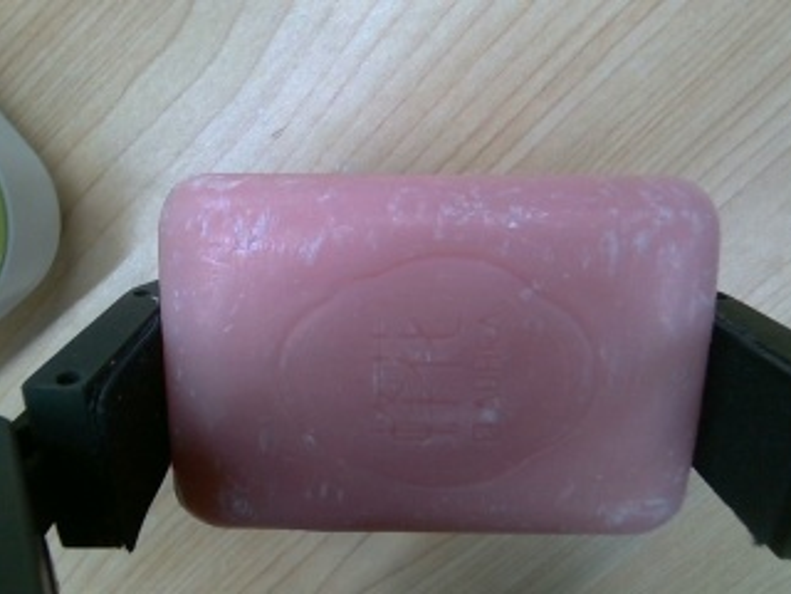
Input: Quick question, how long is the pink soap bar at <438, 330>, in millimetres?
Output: 70 millimetres
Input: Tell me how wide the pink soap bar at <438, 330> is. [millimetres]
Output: 47 millimetres
